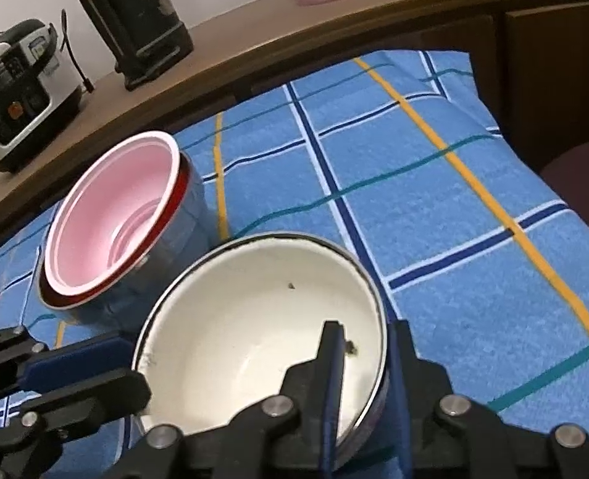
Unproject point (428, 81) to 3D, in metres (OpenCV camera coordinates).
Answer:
(0.133, -0.165, 0.348)

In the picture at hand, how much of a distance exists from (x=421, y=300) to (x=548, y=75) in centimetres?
50.1

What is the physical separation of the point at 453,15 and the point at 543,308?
1.338ft

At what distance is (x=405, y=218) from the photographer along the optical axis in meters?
0.207

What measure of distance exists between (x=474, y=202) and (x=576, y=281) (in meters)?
0.075

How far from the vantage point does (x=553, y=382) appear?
118 mm

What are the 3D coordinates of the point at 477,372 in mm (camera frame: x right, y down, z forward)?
(74, 56, 135)

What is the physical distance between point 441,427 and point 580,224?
0.512 ft

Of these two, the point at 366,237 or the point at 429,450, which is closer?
the point at 429,450

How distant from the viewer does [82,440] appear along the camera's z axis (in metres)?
0.182

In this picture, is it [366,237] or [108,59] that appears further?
[108,59]

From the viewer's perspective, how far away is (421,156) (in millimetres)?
238

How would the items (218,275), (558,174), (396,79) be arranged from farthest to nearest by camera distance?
(558,174), (396,79), (218,275)

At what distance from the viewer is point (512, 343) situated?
0.448 feet

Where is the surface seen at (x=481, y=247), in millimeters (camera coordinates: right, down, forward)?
(95, 4, 175)

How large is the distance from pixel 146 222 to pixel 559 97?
1.985 ft

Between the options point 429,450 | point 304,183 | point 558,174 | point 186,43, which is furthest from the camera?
point 186,43

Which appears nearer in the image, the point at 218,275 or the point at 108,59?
the point at 218,275

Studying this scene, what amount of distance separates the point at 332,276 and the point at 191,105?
1.158 ft

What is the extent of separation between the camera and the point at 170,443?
6.9cm

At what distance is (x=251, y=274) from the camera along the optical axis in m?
0.172

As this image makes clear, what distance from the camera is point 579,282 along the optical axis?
139mm

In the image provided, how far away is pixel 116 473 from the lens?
0.059 meters
